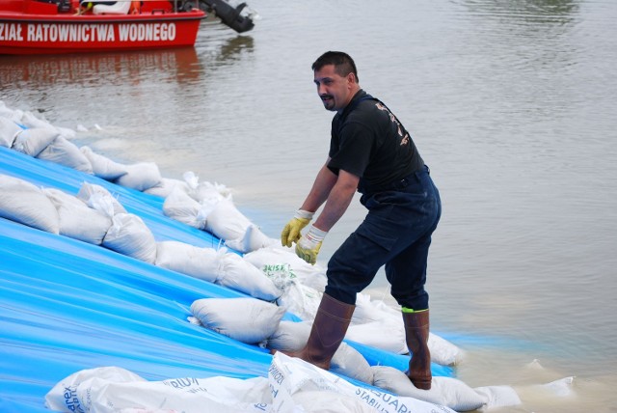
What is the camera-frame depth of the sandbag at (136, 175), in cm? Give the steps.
Opposite edges: (117, 178), (161, 180)
True size parallel to the image plane ≈ 36.4 cm
Apparent size = √((161 − 117)² + (180 − 178)²) = 44 px
Focal length ≈ 1620 px
Distance from the camera = focal length × true size / apparent size = 1620 × 36.4 / 44 = 1340.2 cm
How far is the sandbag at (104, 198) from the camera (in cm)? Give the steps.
Opposite edges: (80, 186), (127, 212)
True size parallel to the image plane ≈ 32.2 cm
Apparent size = √((127 − 80)² + (212 − 186)²) = 54 px
Distance from the camera = focal length × true size / apparent size = 1620 × 32.2 / 54 = 966.0 cm
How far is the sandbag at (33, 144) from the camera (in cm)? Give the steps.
Opposite edges: (17, 135), (59, 135)
True size parallel to the image plane ≈ 32.7 cm
Apparent size = 59 − 17 = 42 px
Distance from the camera = focal length × true size / apparent size = 1620 × 32.7 / 42 = 1261.3 cm
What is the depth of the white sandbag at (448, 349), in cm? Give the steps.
Opposite edges: (428, 337), (464, 356)
True size parallel to the image plane ≈ 22.9 cm
Apparent size = √((464 − 428)² + (356 − 337)²) = 41 px
Distance from the camera = focal length × true size / apparent size = 1620 × 22.9 / 41 = 904.8 cm
